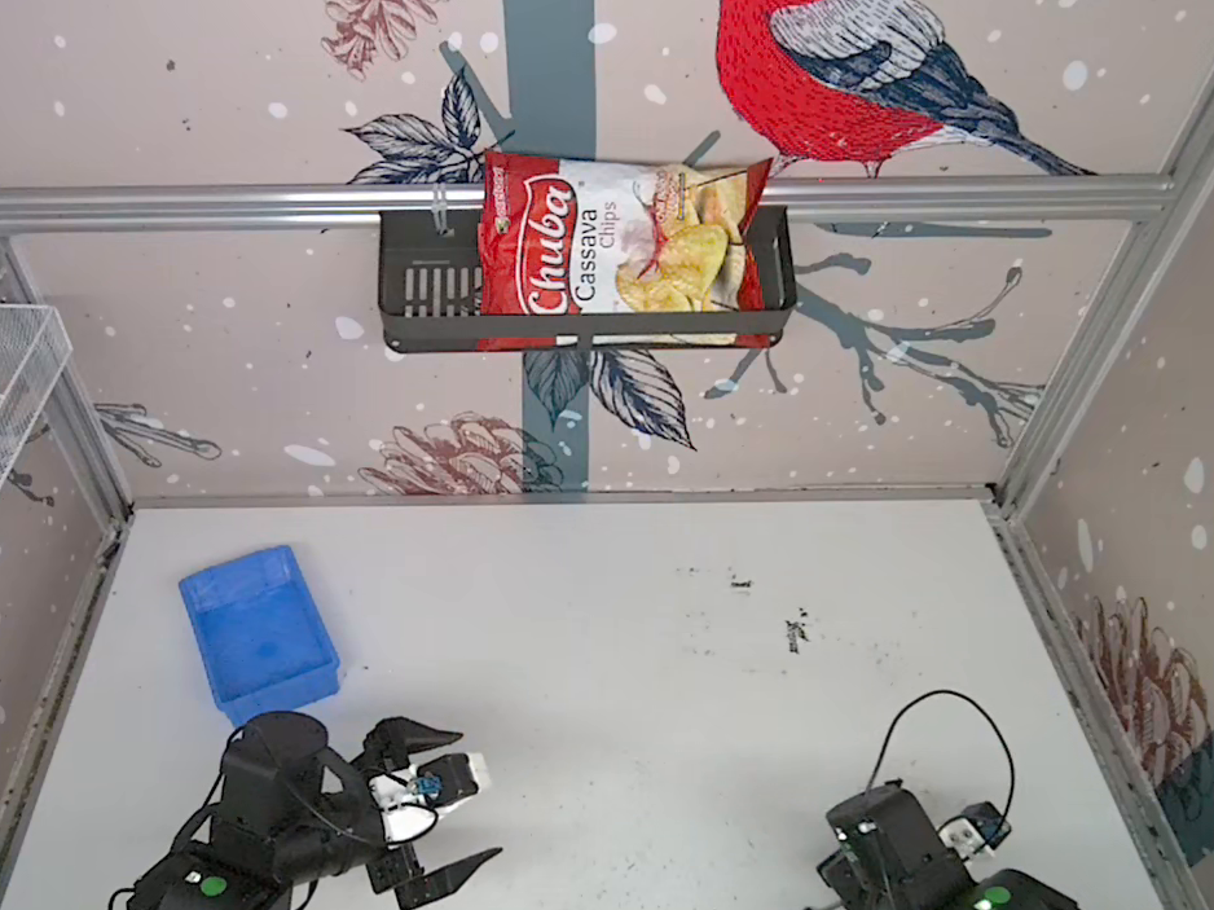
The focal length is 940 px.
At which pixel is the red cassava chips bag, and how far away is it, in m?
(557, 234), 0.889 m
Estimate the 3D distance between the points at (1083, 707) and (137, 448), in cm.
117.7
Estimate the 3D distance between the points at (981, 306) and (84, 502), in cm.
112.5
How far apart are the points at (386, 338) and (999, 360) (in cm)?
72.4
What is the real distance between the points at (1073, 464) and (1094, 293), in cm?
23.2
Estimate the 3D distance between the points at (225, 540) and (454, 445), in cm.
31.9
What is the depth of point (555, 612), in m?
1.110
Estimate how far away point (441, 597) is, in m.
1.131
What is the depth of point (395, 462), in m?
1.239
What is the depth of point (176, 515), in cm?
125.6
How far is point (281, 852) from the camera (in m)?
0.624
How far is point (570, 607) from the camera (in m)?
1.113
